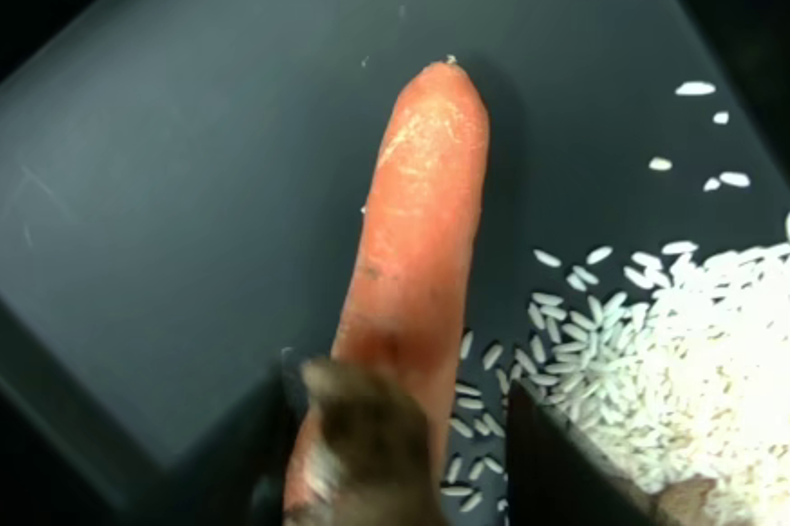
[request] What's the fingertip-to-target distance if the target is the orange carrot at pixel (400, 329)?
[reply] 14 mm
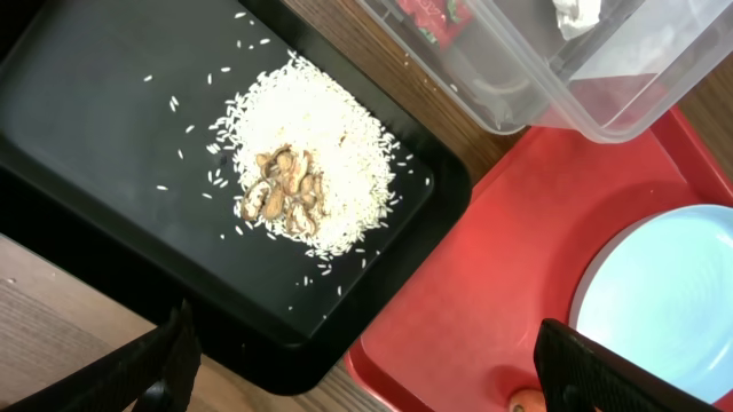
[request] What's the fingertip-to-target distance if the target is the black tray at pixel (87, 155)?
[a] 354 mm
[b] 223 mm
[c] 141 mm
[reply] b
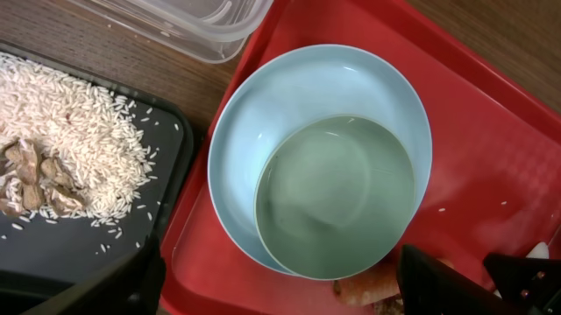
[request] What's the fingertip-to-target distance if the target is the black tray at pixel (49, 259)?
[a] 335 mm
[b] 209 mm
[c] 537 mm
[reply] b
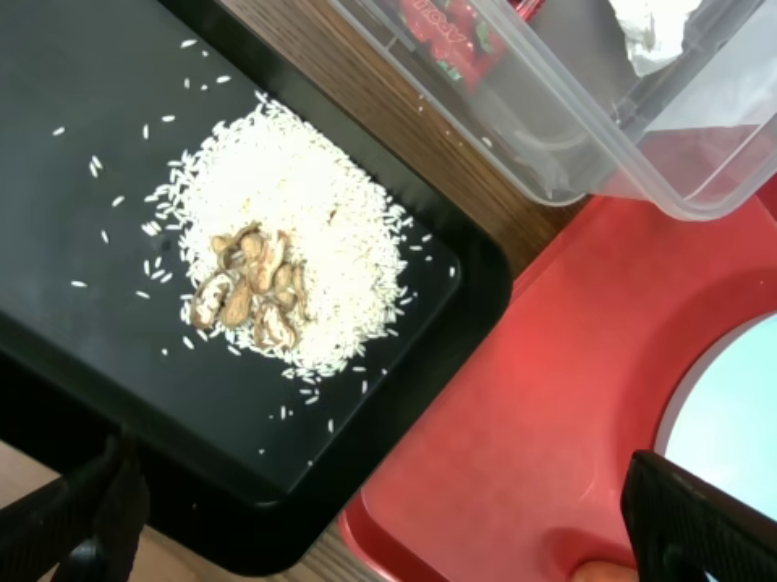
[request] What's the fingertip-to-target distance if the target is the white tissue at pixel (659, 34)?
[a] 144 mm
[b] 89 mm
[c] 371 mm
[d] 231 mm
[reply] d
